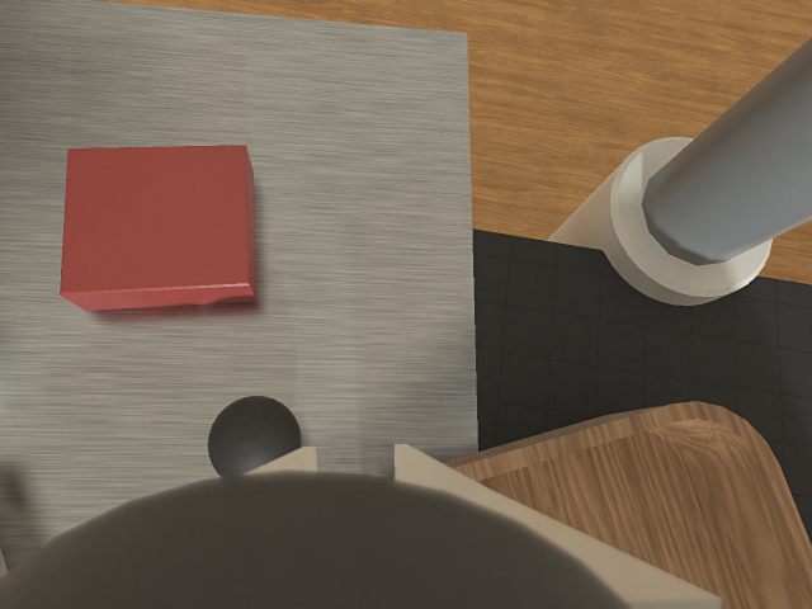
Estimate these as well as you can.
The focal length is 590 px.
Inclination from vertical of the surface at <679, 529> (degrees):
90
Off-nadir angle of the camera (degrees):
16
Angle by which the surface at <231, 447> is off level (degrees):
23
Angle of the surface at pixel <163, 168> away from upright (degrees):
90
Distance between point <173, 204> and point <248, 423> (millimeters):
105
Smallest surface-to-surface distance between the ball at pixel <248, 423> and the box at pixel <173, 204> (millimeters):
48
